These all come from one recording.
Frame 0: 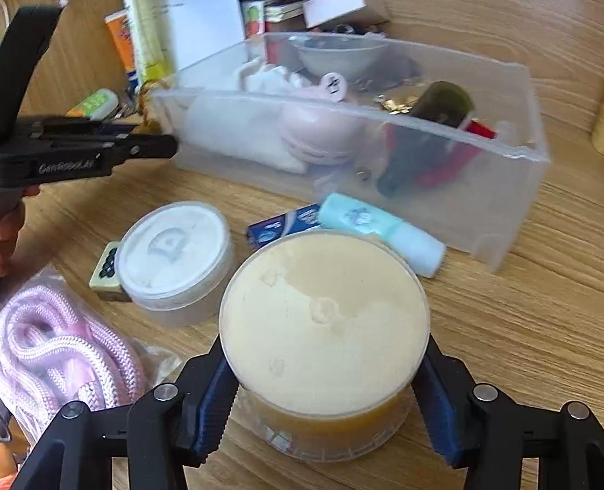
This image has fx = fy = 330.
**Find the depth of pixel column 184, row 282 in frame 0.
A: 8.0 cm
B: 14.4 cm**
B

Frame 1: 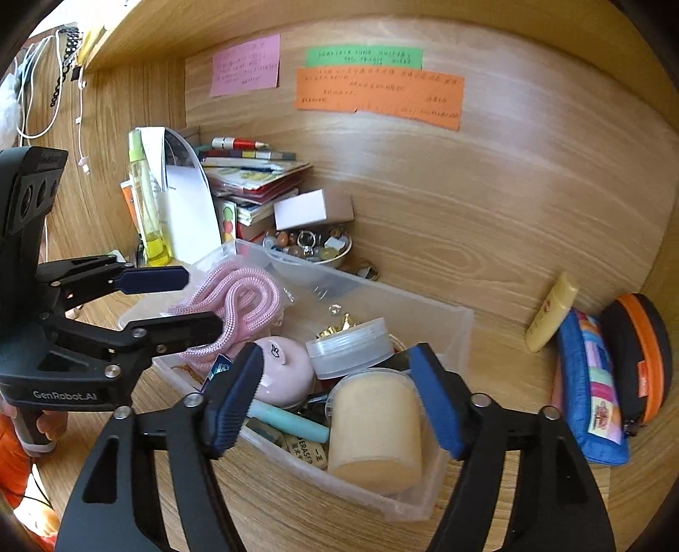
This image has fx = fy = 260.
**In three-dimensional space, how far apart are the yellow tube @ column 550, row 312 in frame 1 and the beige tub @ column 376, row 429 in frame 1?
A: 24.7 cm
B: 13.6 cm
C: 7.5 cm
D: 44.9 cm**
A

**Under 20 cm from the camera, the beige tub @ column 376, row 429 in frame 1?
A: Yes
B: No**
A

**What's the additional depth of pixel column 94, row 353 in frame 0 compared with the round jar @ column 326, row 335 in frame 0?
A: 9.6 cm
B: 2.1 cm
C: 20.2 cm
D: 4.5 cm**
D

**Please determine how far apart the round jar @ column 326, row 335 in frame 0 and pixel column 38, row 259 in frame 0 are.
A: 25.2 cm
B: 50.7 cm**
A

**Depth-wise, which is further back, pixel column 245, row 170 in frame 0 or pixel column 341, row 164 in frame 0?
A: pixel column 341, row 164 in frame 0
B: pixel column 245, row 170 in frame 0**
B

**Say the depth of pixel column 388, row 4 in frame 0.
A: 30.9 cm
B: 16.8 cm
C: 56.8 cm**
A

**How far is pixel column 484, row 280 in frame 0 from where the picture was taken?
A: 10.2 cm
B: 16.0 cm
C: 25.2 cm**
B

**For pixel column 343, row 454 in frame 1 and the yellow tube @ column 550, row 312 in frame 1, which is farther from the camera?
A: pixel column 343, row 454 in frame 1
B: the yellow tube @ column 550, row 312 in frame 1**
B

